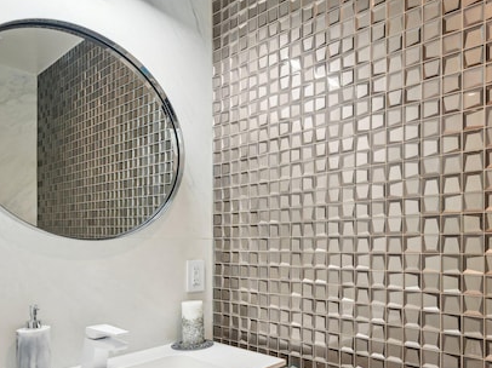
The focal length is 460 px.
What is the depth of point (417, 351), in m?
1.069
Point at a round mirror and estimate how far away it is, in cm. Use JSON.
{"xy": [63, 130], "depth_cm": 118.9}
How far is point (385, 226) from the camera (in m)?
1.115
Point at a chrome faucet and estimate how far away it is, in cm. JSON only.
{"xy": [101, 346], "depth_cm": 115.0}
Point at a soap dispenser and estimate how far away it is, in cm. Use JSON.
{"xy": [33, 351], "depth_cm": 105.7}
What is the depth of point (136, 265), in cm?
133.1
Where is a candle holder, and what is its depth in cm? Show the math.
Position in the image: (192, 327)
Endpoints: (190, 349), (192, 302)
Size in the image = √((192 − 190)² + (349 − 302)²) = 47 px
True size ≈ 14.2 cm
Depth = focal length × true size ÷ size in the image = 460 × 14.2 ÷ 47 = 139.0 cm
